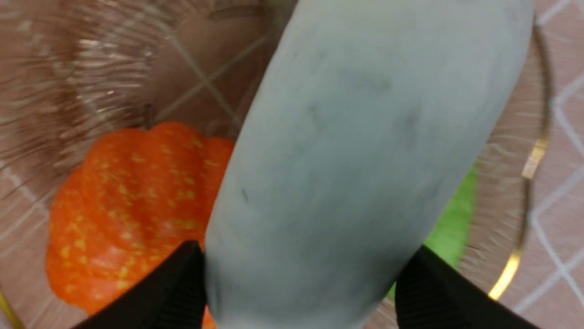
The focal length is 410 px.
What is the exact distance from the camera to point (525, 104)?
0.746 feet

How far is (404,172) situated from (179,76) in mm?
132

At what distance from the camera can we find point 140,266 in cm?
12.5

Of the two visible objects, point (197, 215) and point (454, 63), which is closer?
point (454, 63)

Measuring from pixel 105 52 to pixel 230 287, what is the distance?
0.403ft

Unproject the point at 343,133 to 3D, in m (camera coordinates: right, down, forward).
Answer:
(0.010, -0.007, 0.082)

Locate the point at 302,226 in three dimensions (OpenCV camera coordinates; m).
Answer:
(0.002, 0.012, 0.090)

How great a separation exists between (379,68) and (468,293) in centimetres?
5.0

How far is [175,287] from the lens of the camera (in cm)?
9.1

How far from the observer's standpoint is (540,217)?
0.767ft

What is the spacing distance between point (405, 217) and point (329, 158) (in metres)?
0.023

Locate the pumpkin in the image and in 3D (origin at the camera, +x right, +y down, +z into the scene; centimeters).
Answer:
(123, 206), at (-5.2, 1.1, 12.5)

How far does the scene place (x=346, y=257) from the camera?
0.094 m

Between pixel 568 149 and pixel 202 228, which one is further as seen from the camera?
pixel 568 149

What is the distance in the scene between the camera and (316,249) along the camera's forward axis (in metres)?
0.092

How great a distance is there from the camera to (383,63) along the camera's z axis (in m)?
0.080

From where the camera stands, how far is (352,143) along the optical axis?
0.082 m

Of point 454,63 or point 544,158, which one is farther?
point 544,158
